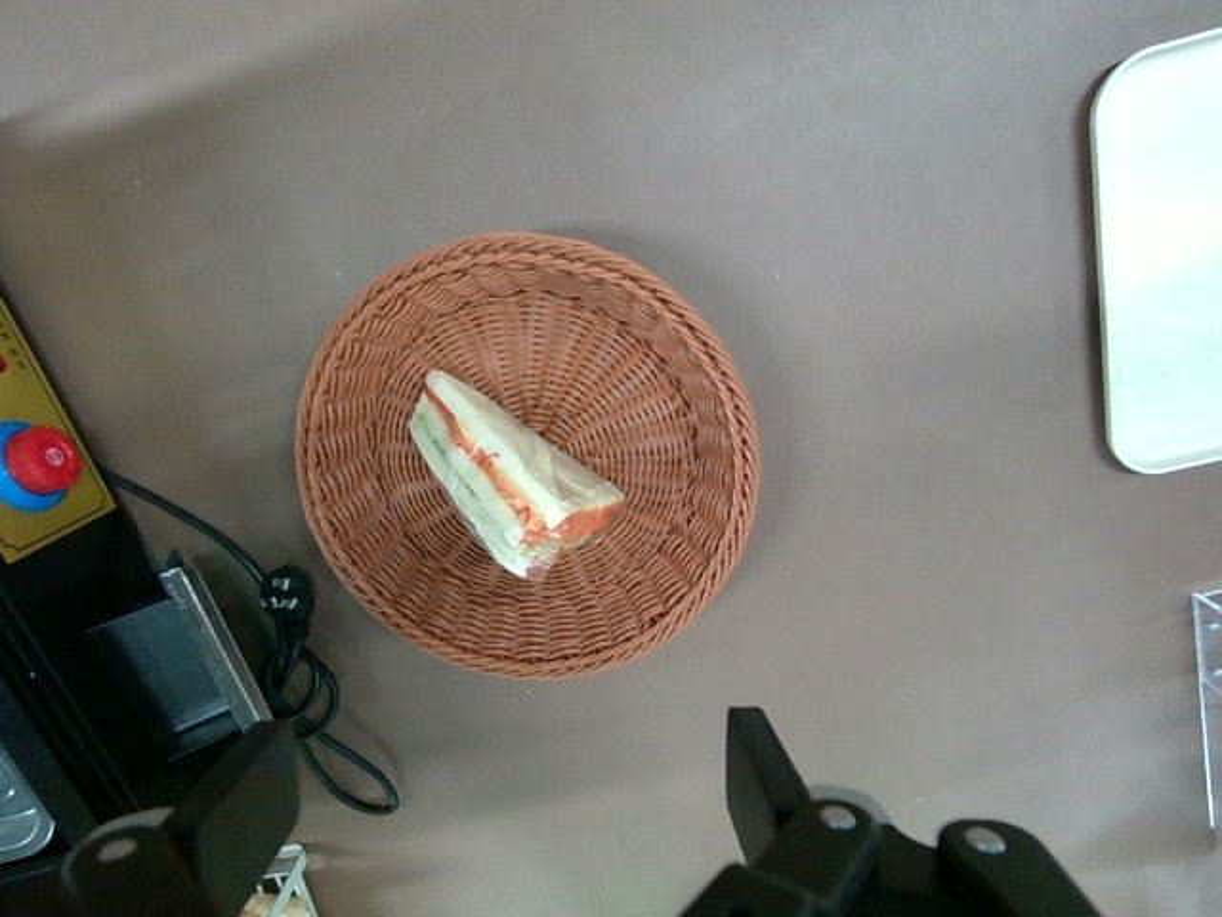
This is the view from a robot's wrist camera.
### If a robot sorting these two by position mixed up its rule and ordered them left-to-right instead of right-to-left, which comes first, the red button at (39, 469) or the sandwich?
the red button

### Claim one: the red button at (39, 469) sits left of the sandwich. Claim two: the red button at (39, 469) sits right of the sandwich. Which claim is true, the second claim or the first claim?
the first claim

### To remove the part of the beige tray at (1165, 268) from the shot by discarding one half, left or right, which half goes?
right

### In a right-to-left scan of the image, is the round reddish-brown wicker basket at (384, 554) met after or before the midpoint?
after

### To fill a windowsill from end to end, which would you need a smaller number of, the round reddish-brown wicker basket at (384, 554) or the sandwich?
the round reddish-brown wicker basket

